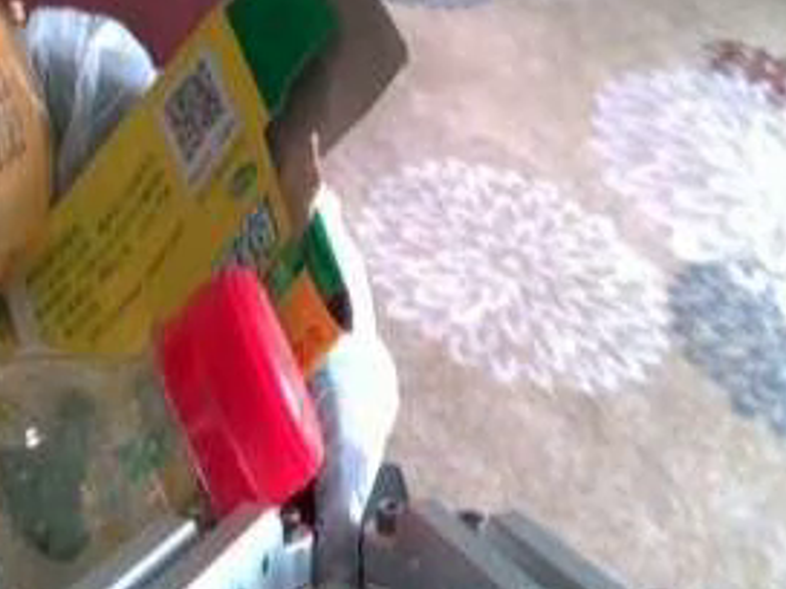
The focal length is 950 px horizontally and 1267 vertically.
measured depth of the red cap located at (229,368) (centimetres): 16.2
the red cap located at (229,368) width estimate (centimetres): 2.2
